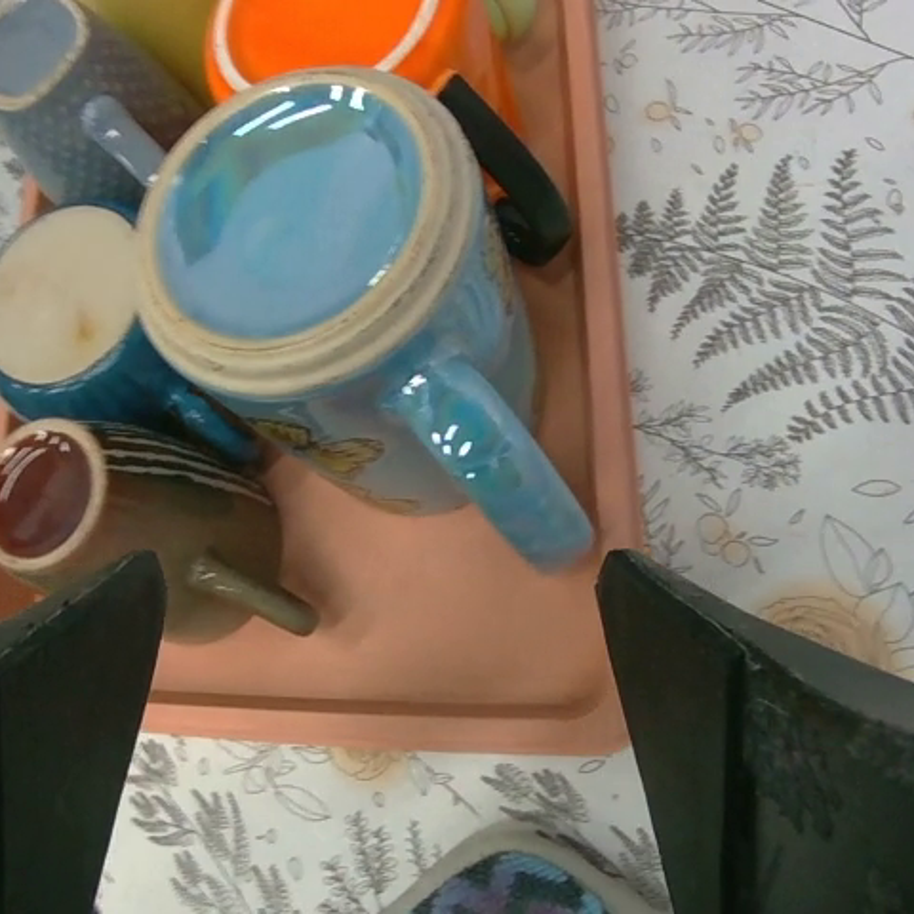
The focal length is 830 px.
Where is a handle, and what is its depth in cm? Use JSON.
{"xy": [463, 423], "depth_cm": 17.7}
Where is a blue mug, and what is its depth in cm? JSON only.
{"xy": [71, 360], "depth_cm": 25.5}
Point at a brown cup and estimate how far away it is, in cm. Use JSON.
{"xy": [99, 490], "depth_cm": 21.2}
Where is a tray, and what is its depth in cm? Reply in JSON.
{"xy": [452, 661], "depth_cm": 26.1}
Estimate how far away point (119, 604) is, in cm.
12.6
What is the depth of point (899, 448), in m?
0.252
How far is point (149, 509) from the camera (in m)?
0.224
